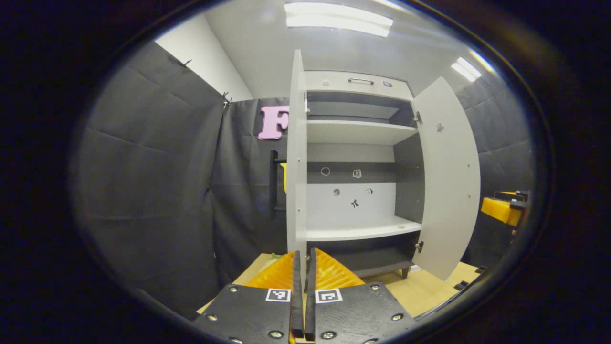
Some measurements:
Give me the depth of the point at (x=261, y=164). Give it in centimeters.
From the viewpoint of this photo, the point at (x=261, y=164) is 32.3 centimeters away.

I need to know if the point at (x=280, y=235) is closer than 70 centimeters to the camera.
yes

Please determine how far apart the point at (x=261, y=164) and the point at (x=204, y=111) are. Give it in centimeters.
As the crow flies, the point at (x=261, y=164) to the point at (x=204, y=111) is 21.7 centimeters.

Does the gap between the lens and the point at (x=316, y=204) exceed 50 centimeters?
no

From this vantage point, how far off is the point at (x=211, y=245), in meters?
From the lens, the point at (x=211, y=245) is about 0.292 meters away.

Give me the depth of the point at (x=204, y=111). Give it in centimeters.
The range from the camera to the point at (x=204, y=111) is 28.5 centimeters.

